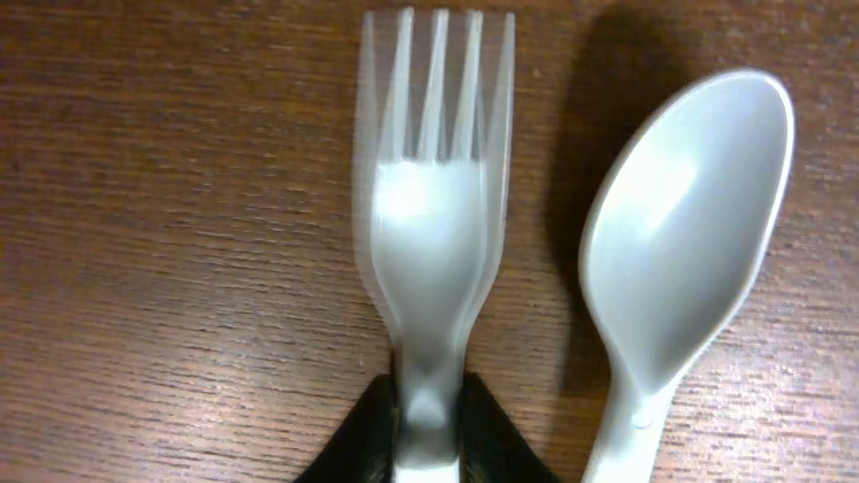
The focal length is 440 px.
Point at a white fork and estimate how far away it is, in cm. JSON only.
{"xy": [431, 172], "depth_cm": 8.0}
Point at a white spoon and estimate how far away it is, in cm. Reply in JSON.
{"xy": [685, 212], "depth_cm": 7.7}
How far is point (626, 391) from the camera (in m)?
0.086
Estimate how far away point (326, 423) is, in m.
0.105
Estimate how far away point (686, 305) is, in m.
0.081
